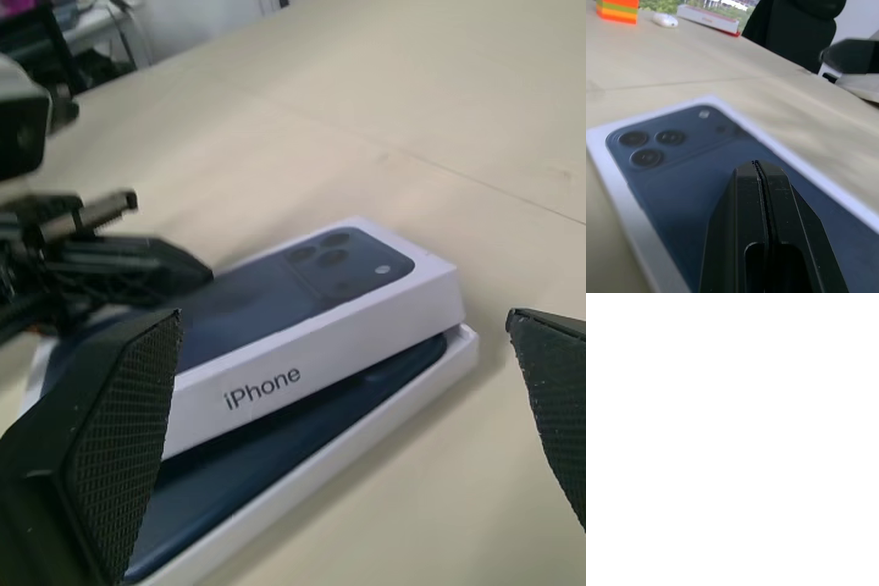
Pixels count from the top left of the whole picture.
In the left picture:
Q1. Guess how far the phone near (334,409) is from the lens. (in cm)
A1. 17.6 centimeters from the camera.

Q2. depth from camera for the surface at (73,333)
(in cm)
A2. Depth: 23.1 centimeters.

Q3. What's the depth of the surface at (568,471) in this frame, in cm?
A3. It's roughly 7.9 centimeters from the lens.

Q4. Is the surface at (354,143) or the surface at (322,391) the nearer one?
A4. The surface at (322,391) is nearer the lens.

Q5. Tell me whether the surface at (127,512) is closer to the camera than the surface at (368,399).
A5. Yes.

Q6. Could you check if the surface at (79,552) is closer to the camera than 10 centimeters?
A6. Yes.

Q7. If you measured straight from the surface at (79,552) to the phone near (334,409) with a ruler, what would you get, in cm?
A7. About 12.3 centimeters apart.

Q8. Distance between the surface at (73,333) and the surface at (127,512) please
(in cm)
A8. Close to 18.0 centimeters.

